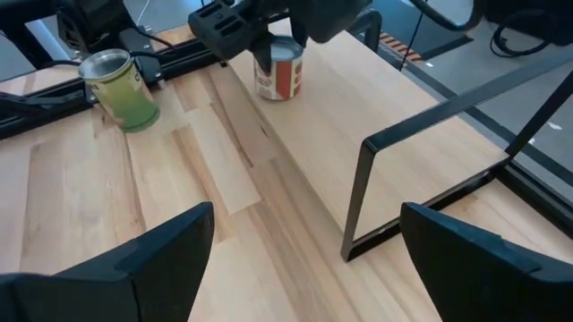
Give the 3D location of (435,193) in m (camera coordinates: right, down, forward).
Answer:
(0.149, 0.030, 0.283)

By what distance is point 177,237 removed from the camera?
0.250 ft

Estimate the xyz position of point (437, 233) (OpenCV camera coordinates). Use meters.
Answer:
(0.045, 0.021, 0.086)

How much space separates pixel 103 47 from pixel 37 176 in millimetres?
213

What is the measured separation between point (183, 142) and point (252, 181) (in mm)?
128

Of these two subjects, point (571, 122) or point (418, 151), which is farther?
point (571, 122)

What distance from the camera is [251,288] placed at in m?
0.289

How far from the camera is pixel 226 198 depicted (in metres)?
0.355

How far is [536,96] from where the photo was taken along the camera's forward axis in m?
1.597

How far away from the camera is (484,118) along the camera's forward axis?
1528mm

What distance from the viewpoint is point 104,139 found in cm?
43.7

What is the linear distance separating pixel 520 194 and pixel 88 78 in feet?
1.741

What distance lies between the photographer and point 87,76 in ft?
1.214

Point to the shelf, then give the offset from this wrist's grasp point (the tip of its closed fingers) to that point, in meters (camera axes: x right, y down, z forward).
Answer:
(358, 99), offset (0.087, -0.101, 0.267)

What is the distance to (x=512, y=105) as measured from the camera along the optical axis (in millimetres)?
1566

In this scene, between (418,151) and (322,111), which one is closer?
(418,151)

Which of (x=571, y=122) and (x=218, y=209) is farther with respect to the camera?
(x=571, y=122)

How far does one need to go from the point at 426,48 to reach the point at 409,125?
7.023ft
